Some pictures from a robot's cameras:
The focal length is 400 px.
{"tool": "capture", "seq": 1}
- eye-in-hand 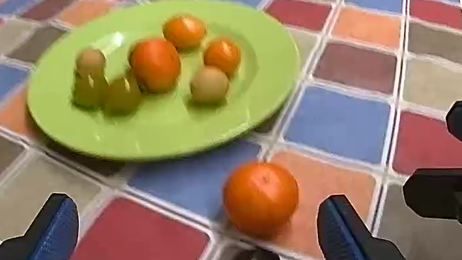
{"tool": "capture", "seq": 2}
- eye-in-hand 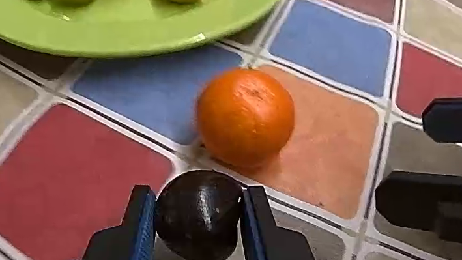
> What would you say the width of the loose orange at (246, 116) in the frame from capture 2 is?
About 3.8 centimeters across.
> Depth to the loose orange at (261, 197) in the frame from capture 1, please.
Maybe 19.1 centimeters.
